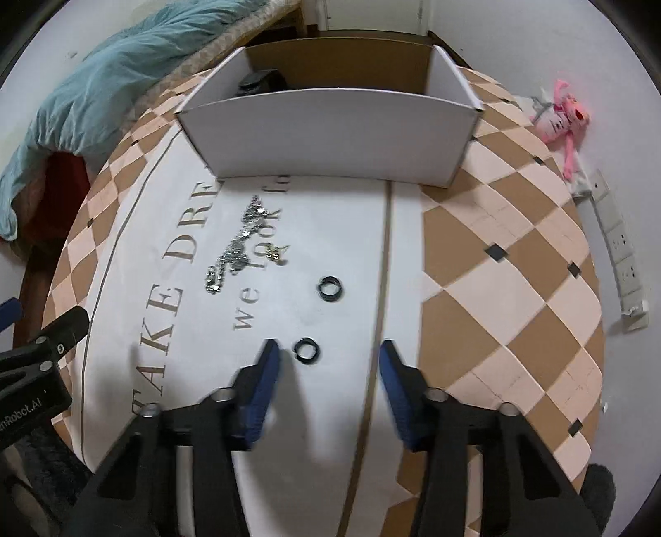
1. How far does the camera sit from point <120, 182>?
19.8 cm
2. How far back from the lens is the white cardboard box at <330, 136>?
13.3 cm
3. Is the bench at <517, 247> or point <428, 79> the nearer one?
the bench at <517, 247>
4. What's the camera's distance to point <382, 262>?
14.3 cm
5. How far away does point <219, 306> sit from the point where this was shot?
14.1 cm
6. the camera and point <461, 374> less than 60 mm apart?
no
